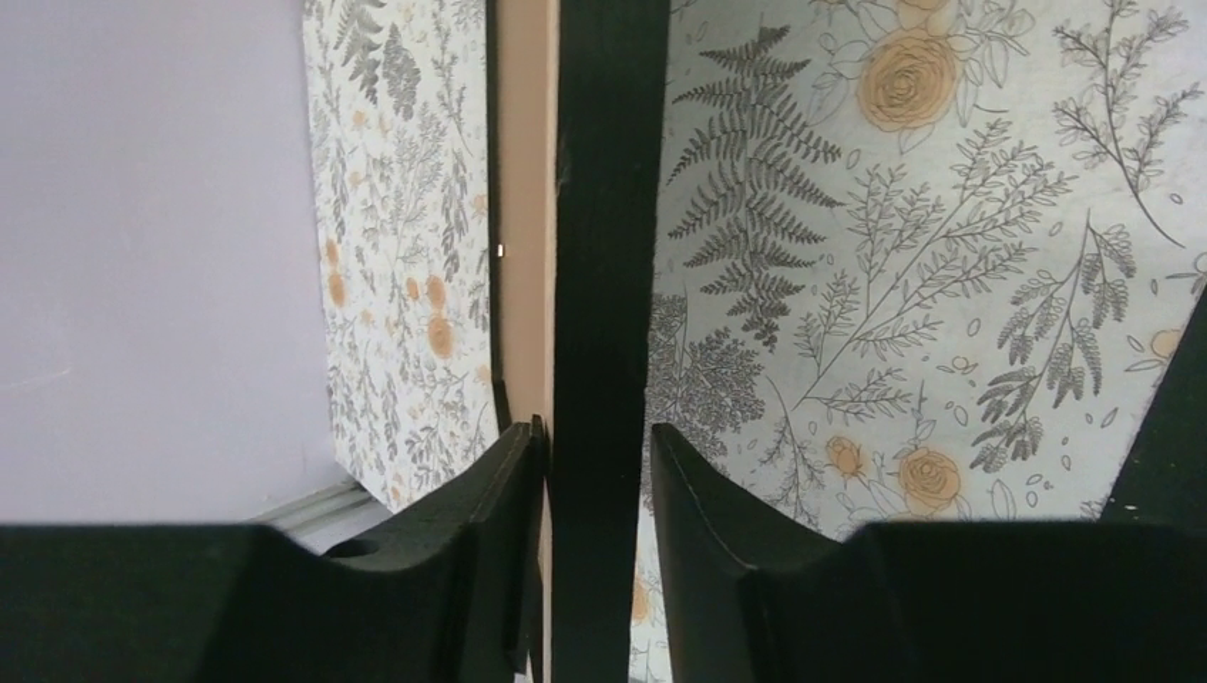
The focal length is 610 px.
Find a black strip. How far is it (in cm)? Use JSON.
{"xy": [614, 29], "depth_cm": 10.7}
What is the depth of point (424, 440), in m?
0.60
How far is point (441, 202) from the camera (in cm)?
49.7
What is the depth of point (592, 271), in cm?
11.6
